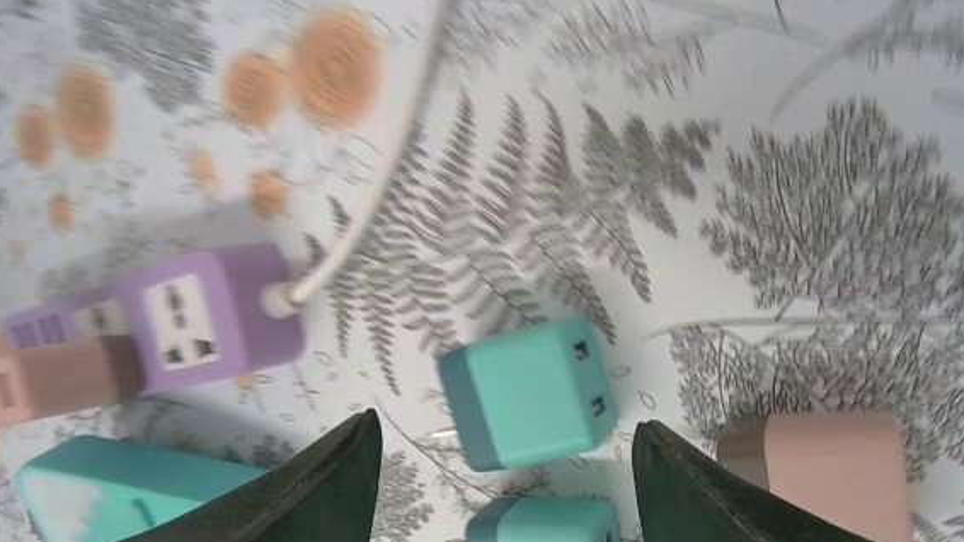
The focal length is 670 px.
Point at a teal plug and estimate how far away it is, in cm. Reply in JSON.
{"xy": [528, 391], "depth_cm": 20.0}
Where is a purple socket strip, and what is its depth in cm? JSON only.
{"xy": [198, 324], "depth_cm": 25.3}
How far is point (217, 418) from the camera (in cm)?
30.4
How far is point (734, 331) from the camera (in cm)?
19.6
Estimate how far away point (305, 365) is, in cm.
27.4
